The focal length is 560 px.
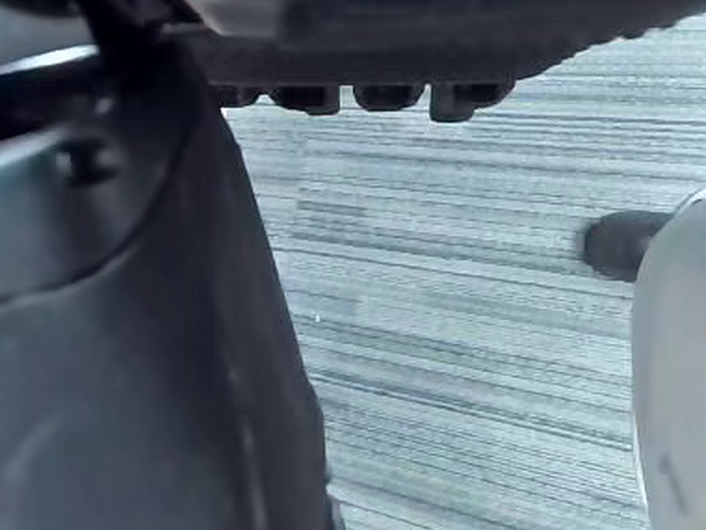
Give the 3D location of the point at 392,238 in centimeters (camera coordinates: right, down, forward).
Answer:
(4.4, -2.9, 62.7)

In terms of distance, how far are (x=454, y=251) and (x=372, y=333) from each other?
12.6 centimetres

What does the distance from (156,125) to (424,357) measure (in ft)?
1.910

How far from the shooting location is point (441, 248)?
610 millimetres

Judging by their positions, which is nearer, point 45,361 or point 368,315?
point 45,361

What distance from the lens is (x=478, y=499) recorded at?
59.6cm

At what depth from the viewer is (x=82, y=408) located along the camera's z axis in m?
0.046

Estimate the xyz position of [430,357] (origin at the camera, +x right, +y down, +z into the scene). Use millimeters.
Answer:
(80, 97, 612)

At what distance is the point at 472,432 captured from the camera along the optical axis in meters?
0.598

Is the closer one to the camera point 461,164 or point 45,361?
point 45,361

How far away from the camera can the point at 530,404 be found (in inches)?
22.89

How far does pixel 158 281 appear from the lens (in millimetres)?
48

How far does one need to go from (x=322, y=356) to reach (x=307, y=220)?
0.515 ft

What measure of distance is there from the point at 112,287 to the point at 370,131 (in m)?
0.614

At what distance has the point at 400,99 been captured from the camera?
4.44 inches

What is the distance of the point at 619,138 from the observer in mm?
560

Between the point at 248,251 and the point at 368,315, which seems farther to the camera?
the point at 368,315

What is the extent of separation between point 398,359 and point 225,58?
573mm

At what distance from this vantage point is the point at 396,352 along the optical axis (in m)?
0.624

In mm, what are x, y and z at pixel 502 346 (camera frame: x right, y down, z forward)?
(149, 81, 590)
